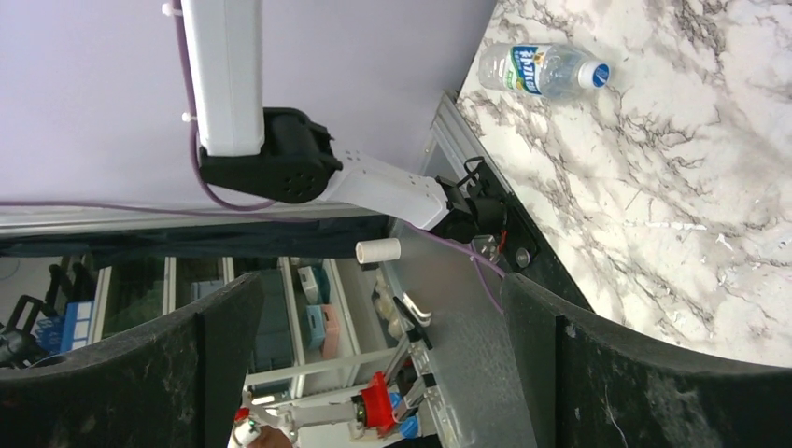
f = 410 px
Query: Is the horizontal gap from the blue-capped bottle near (551,70) to the left edge bigger than half the image width?
A. yes
B. no
Result: A. yes
Query: Suppose a toy car drives from the blue-capped bottle near (551,70) straight to the photo's right side. Does it have to cross the middle of the photo?
A. no
B. yes
Result: A. no
Query: If this photo were cut into a left photo and a right photo, which one, right or left, would the white cap near (595,70) mostly be missing from?
A. left
B. right
Result: A. left
